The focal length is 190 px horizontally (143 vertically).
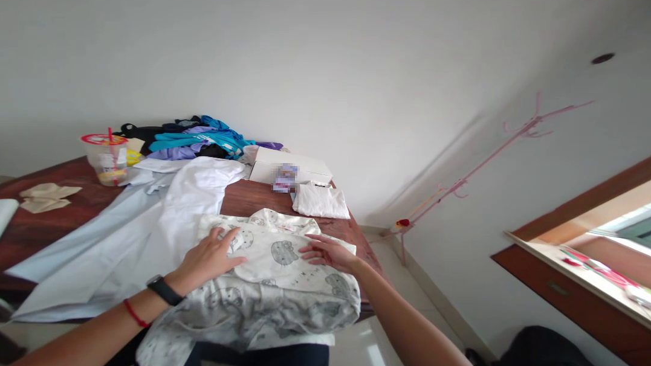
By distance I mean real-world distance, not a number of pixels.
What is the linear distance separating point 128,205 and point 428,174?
1664mm

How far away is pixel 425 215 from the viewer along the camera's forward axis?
1.604 m

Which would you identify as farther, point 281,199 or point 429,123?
point 429,123

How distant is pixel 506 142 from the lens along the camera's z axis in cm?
122.0

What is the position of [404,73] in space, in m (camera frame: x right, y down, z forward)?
(0.413, -0.778, 1.050)

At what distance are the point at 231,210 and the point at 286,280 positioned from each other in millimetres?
296

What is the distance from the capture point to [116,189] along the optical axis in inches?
17.59

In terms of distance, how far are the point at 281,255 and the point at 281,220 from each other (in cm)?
14.9

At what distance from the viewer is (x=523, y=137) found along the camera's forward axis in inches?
47.12

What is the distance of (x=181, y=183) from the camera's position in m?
0.525

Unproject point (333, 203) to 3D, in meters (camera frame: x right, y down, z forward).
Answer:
(0.024, 0.101, 0.716)

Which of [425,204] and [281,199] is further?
[425,204]

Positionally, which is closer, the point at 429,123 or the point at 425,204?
the point at 429,123

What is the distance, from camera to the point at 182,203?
18.67 inches

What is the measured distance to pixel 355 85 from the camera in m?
1.082

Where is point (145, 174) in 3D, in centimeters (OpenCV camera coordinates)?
(-58.6, -3.7, 52.2)

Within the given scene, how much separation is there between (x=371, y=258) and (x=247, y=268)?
1.238ft

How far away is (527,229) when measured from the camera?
135.6cm

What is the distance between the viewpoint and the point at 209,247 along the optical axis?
350mm

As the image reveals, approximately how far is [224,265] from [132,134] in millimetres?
838

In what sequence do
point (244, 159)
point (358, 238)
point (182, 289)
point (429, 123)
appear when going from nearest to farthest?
point (182, 289)
point (358, 238)
point (244, 159)
point (429, 123)

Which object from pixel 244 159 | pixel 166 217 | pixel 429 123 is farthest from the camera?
pixel 429 123

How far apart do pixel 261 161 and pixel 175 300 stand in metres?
0.564
